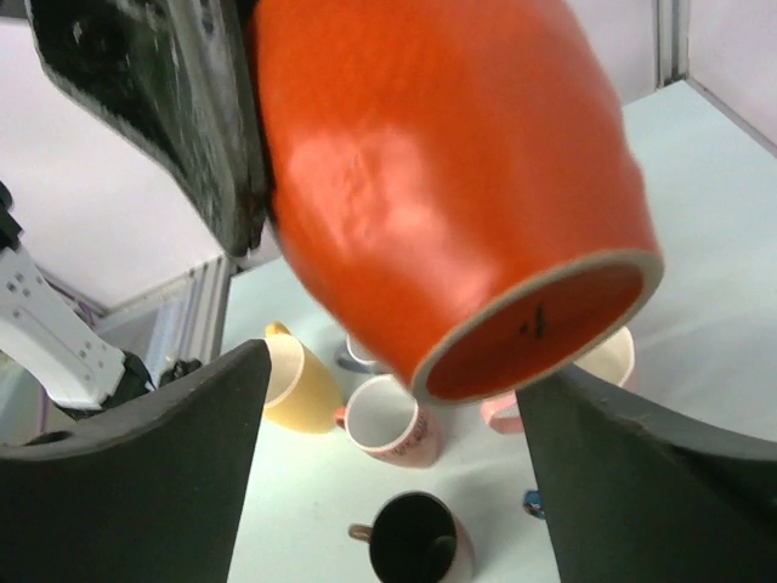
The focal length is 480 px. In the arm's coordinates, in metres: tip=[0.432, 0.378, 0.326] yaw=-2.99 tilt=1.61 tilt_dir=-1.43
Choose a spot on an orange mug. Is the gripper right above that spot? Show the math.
Orange mug: at (459, 207)
Spot straight below the gripper: (390, 348)
Offset right in the image ≈ 0.043 m
Offset up in the image ≈ -0.043 m, ignoring height (the point only appears above the landing spot because of the viewpoint)
Image right, in the arm's axes = (cos(yaw), sin(yaw)) = (cos(-2.99), sin(-2.99)) = (-0.989, -0.151)
Image up, in the arm's axes = (-sin(yaw), cos(yaw)) = (0.151, -0.989)
Move = offset right * image right + offset up * image up = 0.043 * (-0.989, -0.151) + (-0.043) * (0.151, -0.989) = (-0.049, 0.036) m
Goal = tip + move = (0.432, 0.378) + (-0.049, 0.036) = (0.383, 0.414) m
Distance to move = sqrt((-0.049)^2 + 0.036^2) = 0.061 m
Lined up (within 0.02 m)? 0.061 >= 0.02, so no
